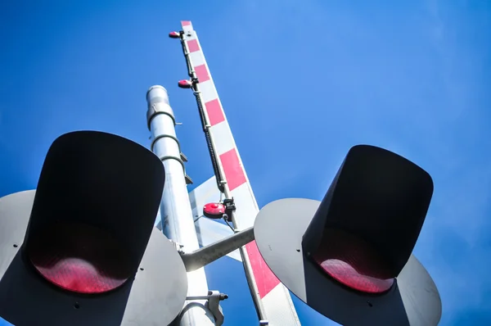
Please give distance of the red light lens at x=79, y=258 from the surface at x=378, y=158. Report lengths in meters.
around 0.96 meters
Please give distance of the surface at x=147, y=169 from the metal bracket at x=216, y=250. Report lengths in meters.
around 0.38 meters
Please give distance of the surface at x=384, y=195 from the surface at x=79, y=255. Report lengths in meters.
around 0.96 meters
how about the surface at x=147, y=169, is it farther than 1 meter from the camera
(yes/no)
yes
Which one is deeper in the image, the red light lens at x=79, y=258 or the metal bracket at x=216, y=250?
the metal bracket
